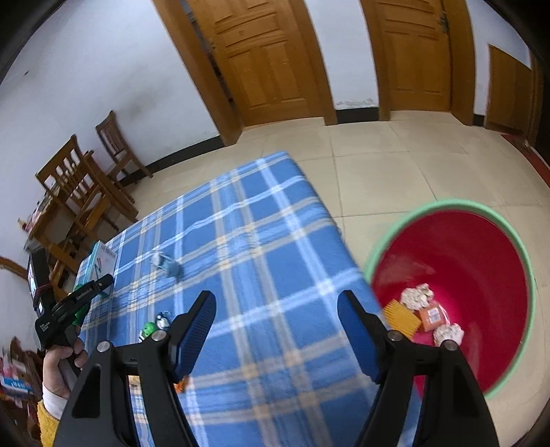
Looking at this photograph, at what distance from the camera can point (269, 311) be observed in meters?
0.18

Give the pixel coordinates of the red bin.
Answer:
(481,261)

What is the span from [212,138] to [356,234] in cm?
152.1

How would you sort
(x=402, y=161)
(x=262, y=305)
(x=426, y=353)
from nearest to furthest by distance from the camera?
(x=426, y=353)
(x=262, y=305)
(x=402, y=161)

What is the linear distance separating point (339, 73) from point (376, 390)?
5.423ft

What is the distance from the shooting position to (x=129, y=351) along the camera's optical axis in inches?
2.50

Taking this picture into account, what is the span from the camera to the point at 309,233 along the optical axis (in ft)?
0.71

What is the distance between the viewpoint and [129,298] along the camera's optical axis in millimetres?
241

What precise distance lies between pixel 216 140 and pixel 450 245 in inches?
74.35

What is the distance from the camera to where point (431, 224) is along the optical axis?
219mm

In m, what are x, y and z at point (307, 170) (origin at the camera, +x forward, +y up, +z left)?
(1.191, 0.404, -0.186)

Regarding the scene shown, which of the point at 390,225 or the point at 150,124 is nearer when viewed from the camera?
the point at 390,225

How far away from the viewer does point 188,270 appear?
23.7 cm

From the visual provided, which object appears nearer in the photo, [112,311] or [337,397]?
[337,397]

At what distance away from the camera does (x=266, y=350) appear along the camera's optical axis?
0.16m

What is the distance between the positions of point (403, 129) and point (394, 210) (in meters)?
0.86

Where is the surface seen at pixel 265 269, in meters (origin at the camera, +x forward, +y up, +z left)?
(0.206, -0.030, 0.010)

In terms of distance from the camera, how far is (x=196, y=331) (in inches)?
3.34
